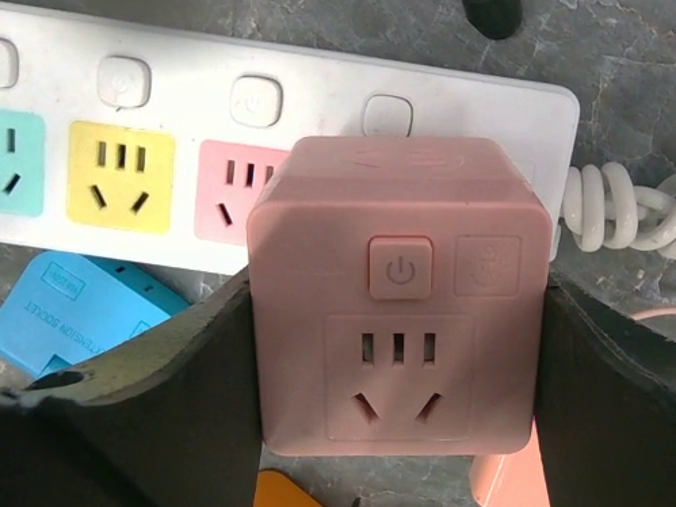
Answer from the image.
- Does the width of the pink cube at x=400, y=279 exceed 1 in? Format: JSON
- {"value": true}
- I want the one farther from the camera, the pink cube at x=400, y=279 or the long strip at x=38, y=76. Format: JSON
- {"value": "long strip"}
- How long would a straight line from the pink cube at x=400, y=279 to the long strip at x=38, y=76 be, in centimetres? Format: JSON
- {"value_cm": 14.4}
